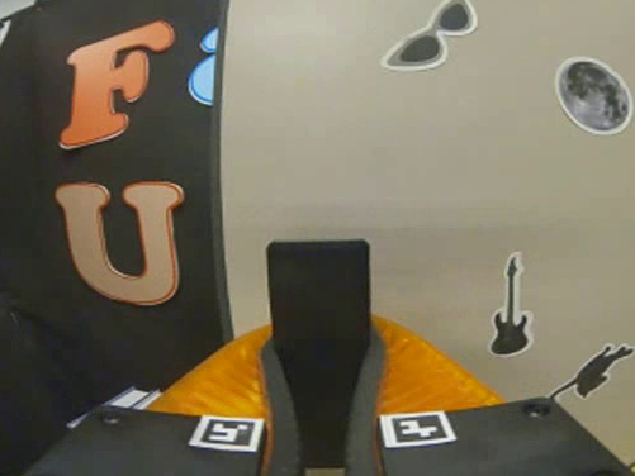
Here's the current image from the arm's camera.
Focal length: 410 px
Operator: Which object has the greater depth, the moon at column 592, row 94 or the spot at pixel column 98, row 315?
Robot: spot at pixel column 98, row 315
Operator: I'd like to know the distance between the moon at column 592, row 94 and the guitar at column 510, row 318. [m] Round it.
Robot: 0.13
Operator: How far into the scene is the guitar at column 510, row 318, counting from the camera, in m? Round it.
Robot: 0.18
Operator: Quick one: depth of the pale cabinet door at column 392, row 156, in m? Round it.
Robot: 0.17
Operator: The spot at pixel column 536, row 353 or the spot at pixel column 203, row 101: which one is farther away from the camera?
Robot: spot at pixel column 203, row 101
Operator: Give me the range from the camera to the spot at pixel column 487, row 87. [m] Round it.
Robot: 0.17
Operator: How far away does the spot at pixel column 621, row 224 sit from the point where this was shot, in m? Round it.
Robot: 0.17
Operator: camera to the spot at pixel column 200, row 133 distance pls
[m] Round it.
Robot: 0.72
